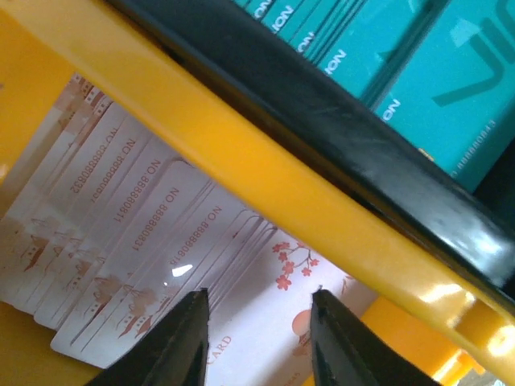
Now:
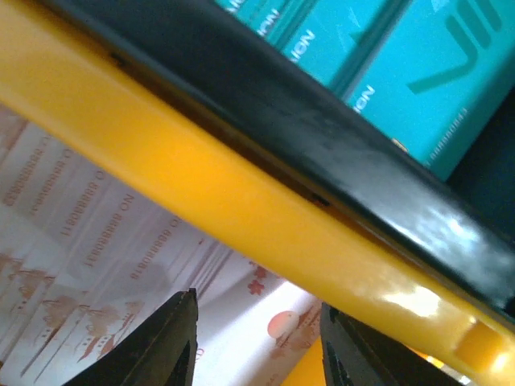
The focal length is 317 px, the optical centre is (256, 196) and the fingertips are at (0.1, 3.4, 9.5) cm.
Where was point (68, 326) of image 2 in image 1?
[113, 303]
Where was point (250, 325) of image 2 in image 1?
[276, 318]
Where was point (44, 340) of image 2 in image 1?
[92, 314]
